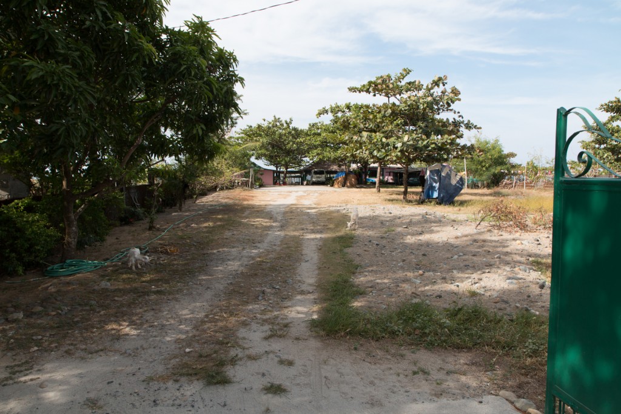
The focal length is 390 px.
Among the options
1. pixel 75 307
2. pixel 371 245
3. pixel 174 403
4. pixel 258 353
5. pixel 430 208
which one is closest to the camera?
pixel 174 403

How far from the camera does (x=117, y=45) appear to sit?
18.3 ft

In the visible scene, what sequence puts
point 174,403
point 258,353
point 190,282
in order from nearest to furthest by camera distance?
1. point 174,403
2. point 258,353
3. point 190,282

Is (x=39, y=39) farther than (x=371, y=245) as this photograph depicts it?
No

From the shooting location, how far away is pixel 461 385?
3574mm

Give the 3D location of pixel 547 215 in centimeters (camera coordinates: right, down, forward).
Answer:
(730, 26, 1218)

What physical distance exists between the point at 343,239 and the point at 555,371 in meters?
7.87

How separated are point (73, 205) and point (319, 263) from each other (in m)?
5.04

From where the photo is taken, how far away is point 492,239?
9.73m

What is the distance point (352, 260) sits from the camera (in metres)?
8.23

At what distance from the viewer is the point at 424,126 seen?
1758 centimetres

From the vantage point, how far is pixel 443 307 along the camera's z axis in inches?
209

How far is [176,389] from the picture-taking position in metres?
3.54

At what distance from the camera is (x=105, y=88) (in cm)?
602

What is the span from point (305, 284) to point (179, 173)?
940cm

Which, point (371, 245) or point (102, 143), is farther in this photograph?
point (371, 245)

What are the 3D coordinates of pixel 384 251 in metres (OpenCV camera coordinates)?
(1.67, 1.02, 8.95)

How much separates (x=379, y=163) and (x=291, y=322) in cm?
2036

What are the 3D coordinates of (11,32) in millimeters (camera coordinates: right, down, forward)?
(-4254, -2487, 5625)

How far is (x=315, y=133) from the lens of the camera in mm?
41625

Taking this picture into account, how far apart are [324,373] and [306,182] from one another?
42.9 m

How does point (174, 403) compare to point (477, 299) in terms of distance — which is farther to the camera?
point (477, 299)

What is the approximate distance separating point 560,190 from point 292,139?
39.7 m
